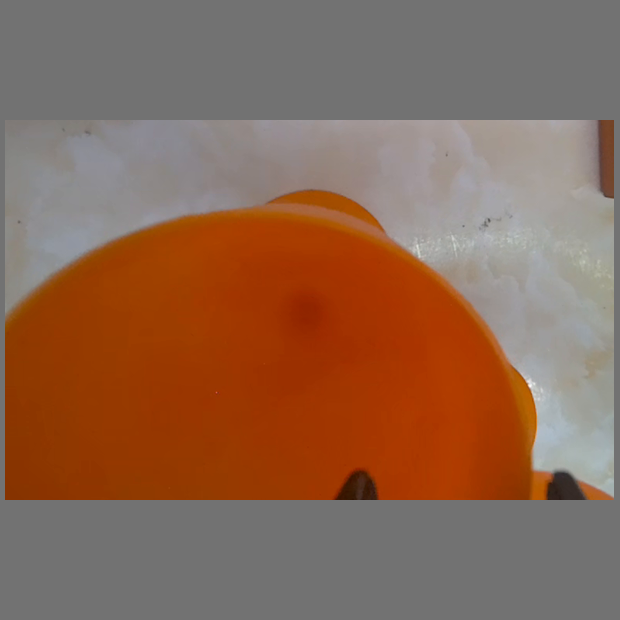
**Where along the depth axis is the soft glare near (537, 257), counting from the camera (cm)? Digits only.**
24.1

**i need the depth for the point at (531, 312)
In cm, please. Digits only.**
24.8

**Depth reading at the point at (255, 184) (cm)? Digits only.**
24.0

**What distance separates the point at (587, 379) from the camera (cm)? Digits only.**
25.5

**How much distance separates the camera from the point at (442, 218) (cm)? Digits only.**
23.8

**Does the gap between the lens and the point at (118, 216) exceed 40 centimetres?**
nope

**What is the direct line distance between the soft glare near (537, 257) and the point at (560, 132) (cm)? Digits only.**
6.0

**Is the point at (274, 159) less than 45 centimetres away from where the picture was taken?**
yep

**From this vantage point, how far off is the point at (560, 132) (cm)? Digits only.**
22.4

